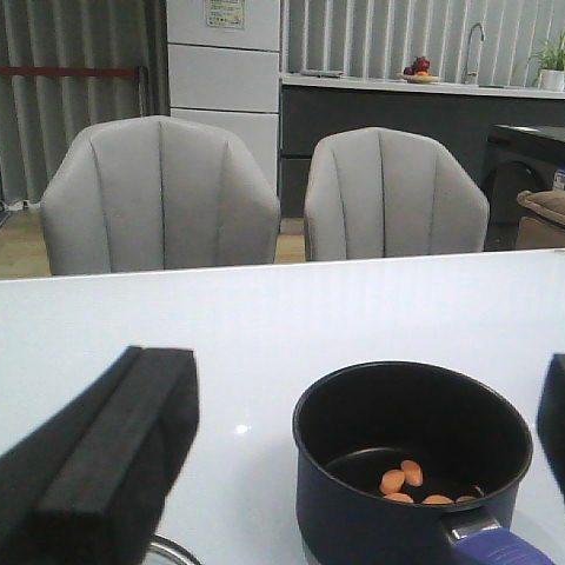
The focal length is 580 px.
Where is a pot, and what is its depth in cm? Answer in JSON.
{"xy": [370, 417], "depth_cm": 52.0}
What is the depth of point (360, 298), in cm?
86.1
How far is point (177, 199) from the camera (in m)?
1.30
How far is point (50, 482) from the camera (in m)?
0.07
